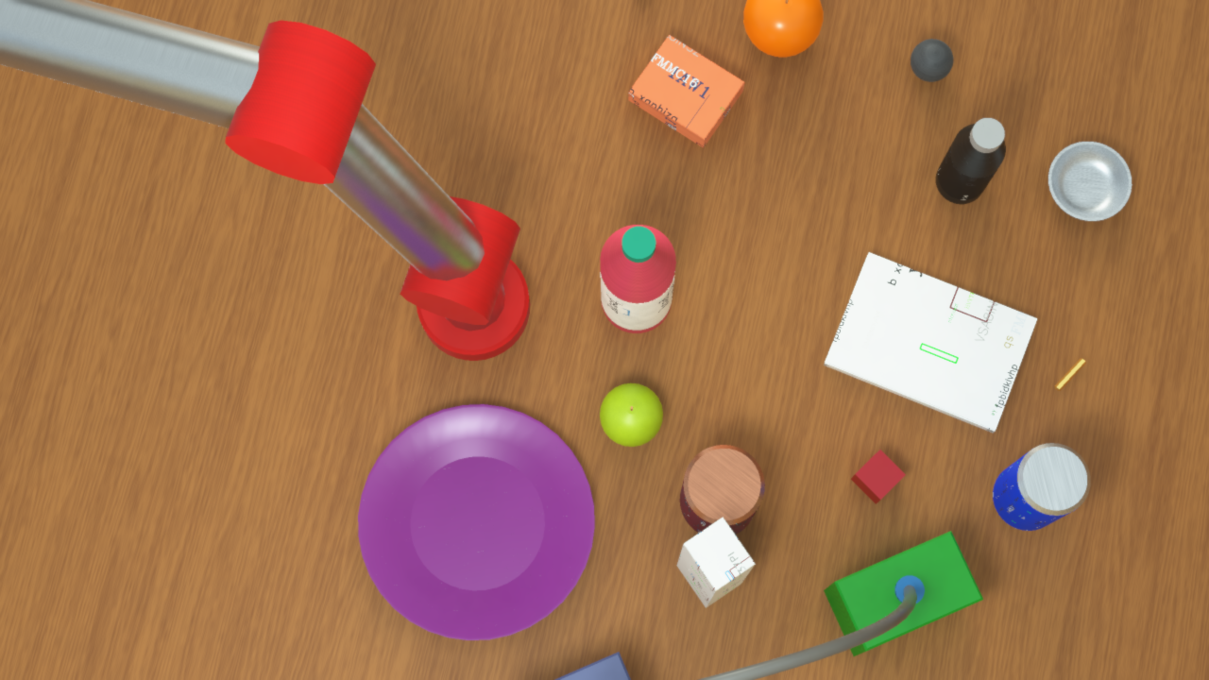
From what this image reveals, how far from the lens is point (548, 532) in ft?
5.864

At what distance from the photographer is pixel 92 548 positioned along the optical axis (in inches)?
70.57

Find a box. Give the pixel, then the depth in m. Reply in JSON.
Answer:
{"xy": [686, 91], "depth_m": 1.862}

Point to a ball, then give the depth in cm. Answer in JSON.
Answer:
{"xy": [931, 60], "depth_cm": 185.3}

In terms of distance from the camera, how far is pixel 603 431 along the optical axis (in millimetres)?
1814

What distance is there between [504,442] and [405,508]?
0.114 meters

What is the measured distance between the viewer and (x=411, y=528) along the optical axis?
179.1 cm

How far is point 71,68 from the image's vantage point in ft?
4.478

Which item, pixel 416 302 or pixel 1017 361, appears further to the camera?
pixel 1017 361

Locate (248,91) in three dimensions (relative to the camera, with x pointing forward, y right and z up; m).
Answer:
(1.327, -0.253, 0.177)

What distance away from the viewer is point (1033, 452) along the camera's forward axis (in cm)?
168.4

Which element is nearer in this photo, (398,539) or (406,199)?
(406,199)

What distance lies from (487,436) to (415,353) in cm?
11.3

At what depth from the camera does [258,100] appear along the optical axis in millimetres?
1316

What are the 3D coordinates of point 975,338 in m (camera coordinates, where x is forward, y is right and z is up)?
(1.821, 0.362, 0.001)

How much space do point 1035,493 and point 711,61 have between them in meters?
0.538

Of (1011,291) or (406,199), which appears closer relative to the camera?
(406,199)

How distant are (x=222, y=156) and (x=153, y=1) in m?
0.184

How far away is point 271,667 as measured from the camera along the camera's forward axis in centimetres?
176.6
